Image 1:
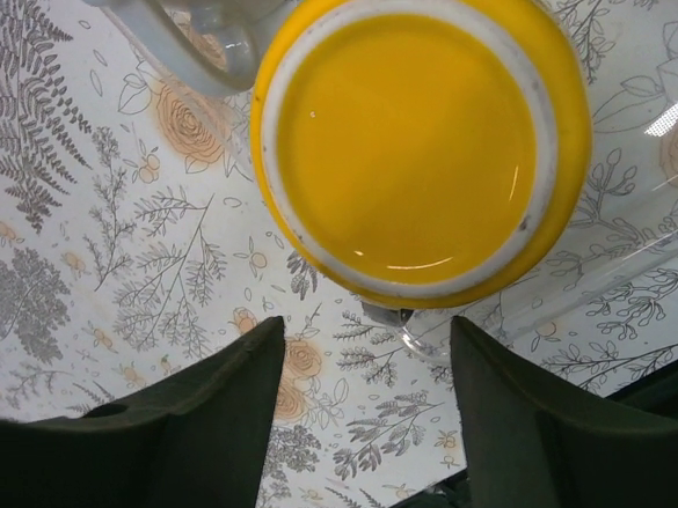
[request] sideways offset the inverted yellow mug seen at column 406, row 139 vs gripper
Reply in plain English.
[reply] For the inverted yellow mug seen at column 406, row 139: 0.9 centimetres to the right.
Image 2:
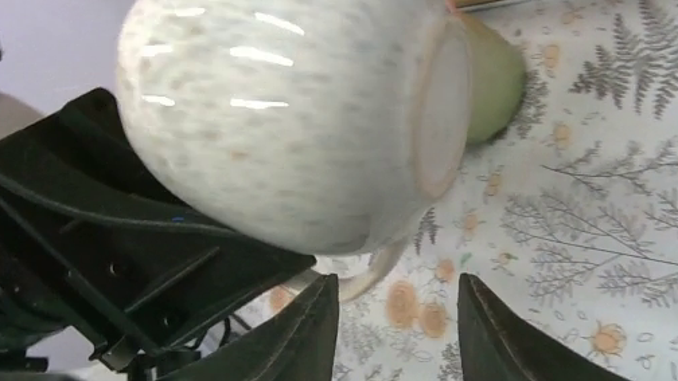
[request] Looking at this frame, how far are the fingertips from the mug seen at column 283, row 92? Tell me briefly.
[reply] 6.1 centimetres away.
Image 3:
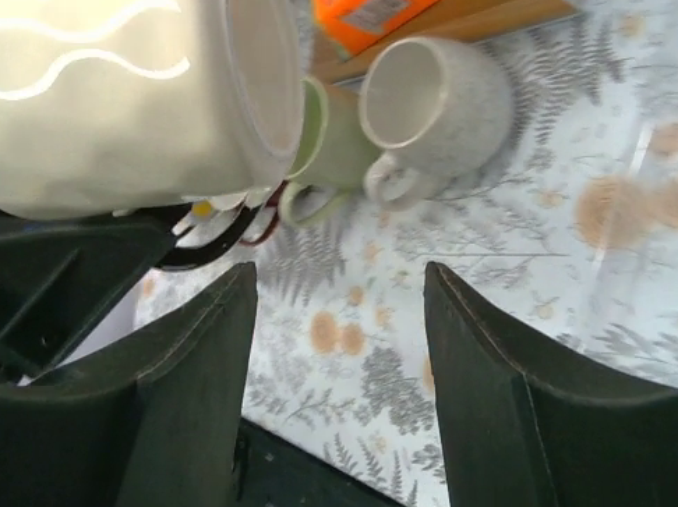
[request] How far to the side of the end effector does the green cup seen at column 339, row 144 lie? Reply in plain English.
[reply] 0.4 centimetres to the left to line up with the green cup seen at column 339, row 144.
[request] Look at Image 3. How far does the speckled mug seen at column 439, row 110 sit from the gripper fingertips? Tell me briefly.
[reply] About 21.7 centimetres.
